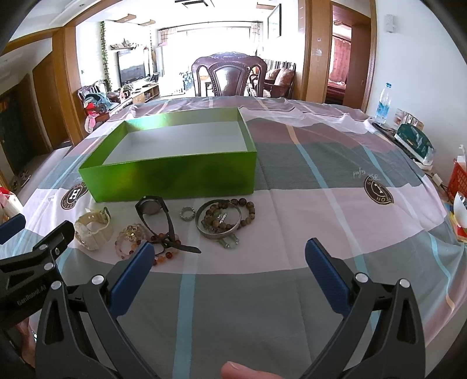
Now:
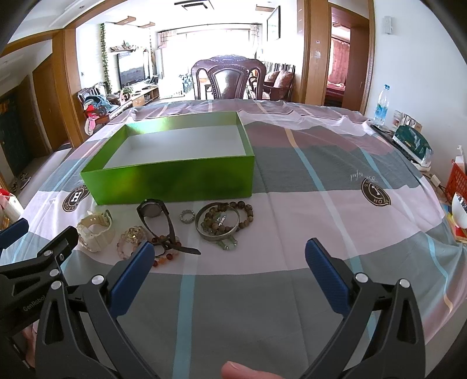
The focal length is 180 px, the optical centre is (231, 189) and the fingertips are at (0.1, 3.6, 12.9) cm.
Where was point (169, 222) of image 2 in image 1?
[169, 219]
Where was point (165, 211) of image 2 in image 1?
[165, 208]
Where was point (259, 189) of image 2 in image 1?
[261, 185]
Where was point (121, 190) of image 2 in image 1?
[120, 186]
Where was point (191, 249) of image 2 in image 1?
[191, 247]
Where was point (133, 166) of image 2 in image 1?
[133, 162]
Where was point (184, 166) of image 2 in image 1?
[185, 161]
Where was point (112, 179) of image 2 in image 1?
[111, 175]
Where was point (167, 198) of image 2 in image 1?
[167, 194]
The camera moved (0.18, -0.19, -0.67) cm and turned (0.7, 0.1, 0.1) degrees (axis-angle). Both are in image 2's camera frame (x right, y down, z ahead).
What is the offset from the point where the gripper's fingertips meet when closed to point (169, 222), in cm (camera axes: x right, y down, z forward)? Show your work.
Match in image 1: (169, 219)
Lens distortion: small
Without the rotation = (169, 219) rotated by (-0.7, -0.1, -0.1) degrees = (169, 221)
Shift in y = 221 - 222 = -1 px, too small to triangulate
Estimated depth ~ 22.7 cm
Right of the camera ~ -8.1 cm
Down from the camera ~ 4.3 cm
From the fingertips = (right, down, depth) - fingertips = (-8.1, 4.3, 22.7) - (0.1, 3.6, 12.9) = (-8.2, 0.7, 9.8) cm
Between the fingers? no
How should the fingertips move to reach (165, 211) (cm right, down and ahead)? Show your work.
Match in image 1: (165, 208)
Lens distortion: small
Without the rotation = (165, 208) rotated by (-0.7, -0.1, -0.1) degrees = (165, 210)
Shift in y = 210 - 211 = -1 px, too small to triangulate
Estimated depth ~ 23.7 cm
Right of the camera ~ -9.1 cm
Down from the camera ~ 3.0 cm
From the fingertips = (right, down, depth) - fingertips = (-9.1, 3.0, 23.7) - (0.1, 3.6, 12.9) = (-9.2, -0.6, 10.8) cm
Between the fingers? no
